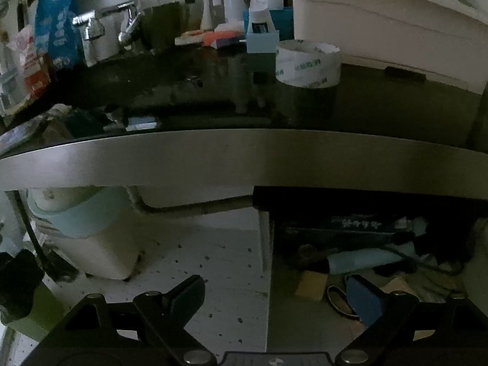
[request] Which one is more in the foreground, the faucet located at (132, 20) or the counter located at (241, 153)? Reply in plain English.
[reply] The counter is closer.
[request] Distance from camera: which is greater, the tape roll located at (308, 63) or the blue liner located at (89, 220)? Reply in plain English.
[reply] The blue liner, it's more distant.
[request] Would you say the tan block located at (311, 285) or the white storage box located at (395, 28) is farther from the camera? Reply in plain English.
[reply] The tan block lies farther out.
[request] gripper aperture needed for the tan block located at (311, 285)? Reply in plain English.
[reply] About 46 millimeters.
